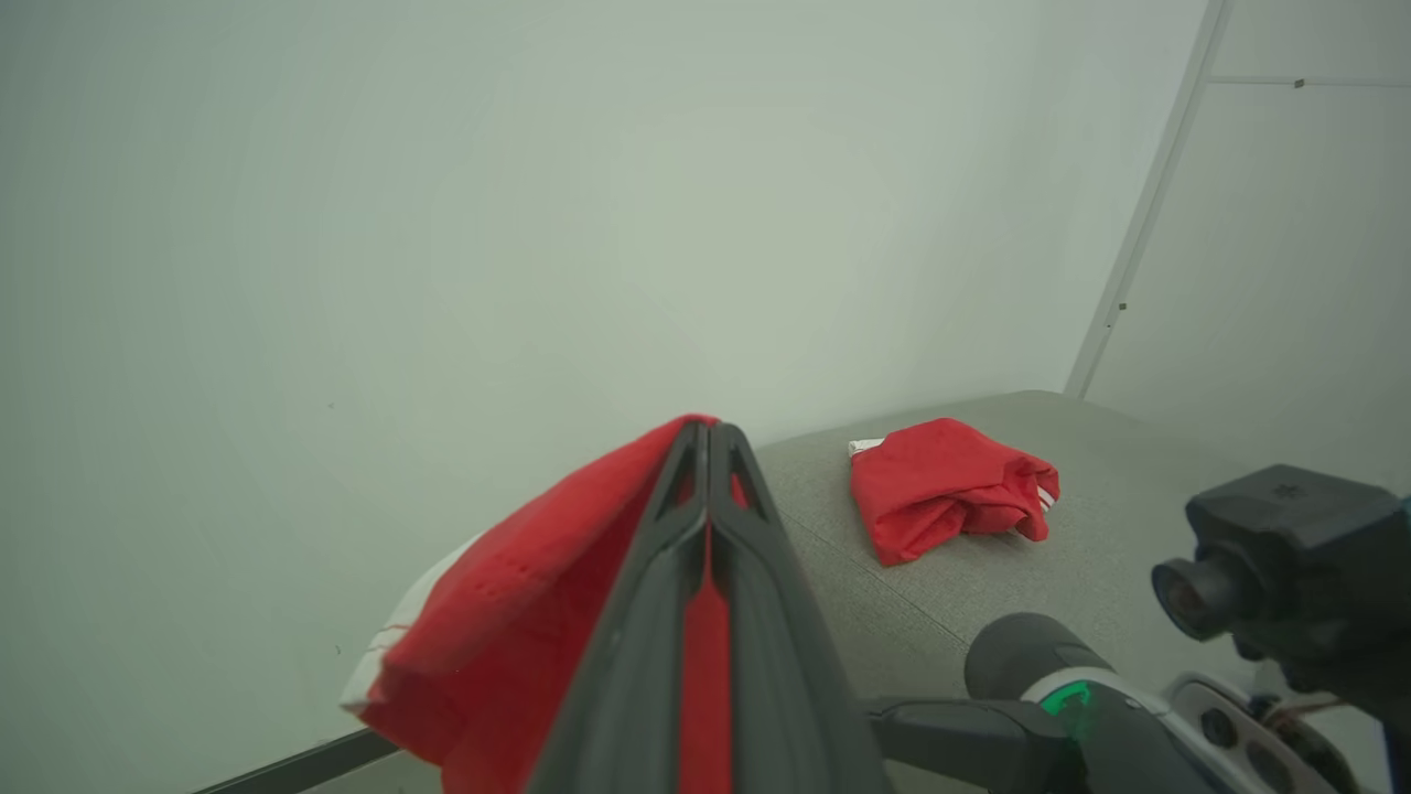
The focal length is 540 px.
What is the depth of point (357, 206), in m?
0.399
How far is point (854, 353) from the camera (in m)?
0.870
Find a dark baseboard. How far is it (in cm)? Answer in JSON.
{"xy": [325, 768], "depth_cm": 55.7}
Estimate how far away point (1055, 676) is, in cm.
17.4
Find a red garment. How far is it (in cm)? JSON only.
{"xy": [943, 483], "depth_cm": 52.0}
